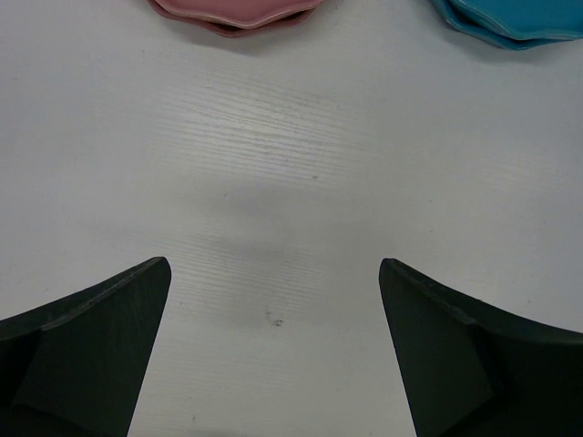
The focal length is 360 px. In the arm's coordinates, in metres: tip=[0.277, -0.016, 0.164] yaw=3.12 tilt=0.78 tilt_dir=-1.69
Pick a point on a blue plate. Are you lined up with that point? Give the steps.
Blue plate: at (511, 20)
Spot straight below the gripper: (264, 226)
Error right in the picture ≈ 0.179 m
Error up in the picture ≈ 0.156 m
Picture right, in the arm's axes = (cos(yaw), sin(yaw)) = (cos(3.12), sin(3.12)) = (-1.000, 0.022)
Picture up, in the arm's axes = (-sin(yaw), cos(yaw)) = (-0.022, -1.000)
Move = error right × picture right + error up × picture up = 0.179 × (-1.000, 0.022) + 0.156 × (-0.022, -1.000) = (-0.182, -0.152) m
Goal = tip + move = (0.277, -0.016) + (-0.182, -0.152) = (0.095, -0.168) m
Distance to move = √((-0.182)² + (-0.152)²) = 0.237 m
Lined up (within 0.02 m)? 0.237 ≥ 0.02, so no
